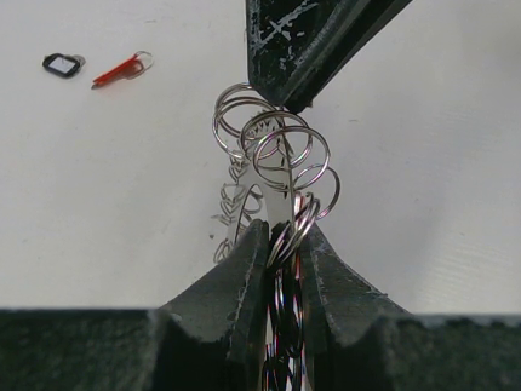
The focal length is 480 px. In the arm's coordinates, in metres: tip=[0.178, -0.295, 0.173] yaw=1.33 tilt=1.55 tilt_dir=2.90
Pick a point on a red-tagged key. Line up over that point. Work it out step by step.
Red-tagged key: at (127, 70)
Where the gripper would land: (289, 230)
Gap right in the picture ~ -0.180 m
Gap up in the picture ~ 0.278 m
Picture right, in the arm's axes = (cos(yaw), sin(yaw)) = (cos(1.33), sin(1.33)) = (0.238, 0.971)
Picture up, in the arm's axes = (-sin(yaw), cos(yaw)) = (-0.971, 0.238)
Move = gap right * picture right + gap up * picture up = -0.180 * (0.238, 0.971) + 0.278 * (-0.971, 0.238) = (-0.313, -0.109) m
Target = tip + move = (0.178, -0.295) + (-0.313, -0.109) = (-0.135, -0.404) m
Length of the move = sqrt((-0.313)**2 + (-0.109)**2) = 0.331 m
Already lined up (within 0.02 m)? 0.331 >= 0.02, so no
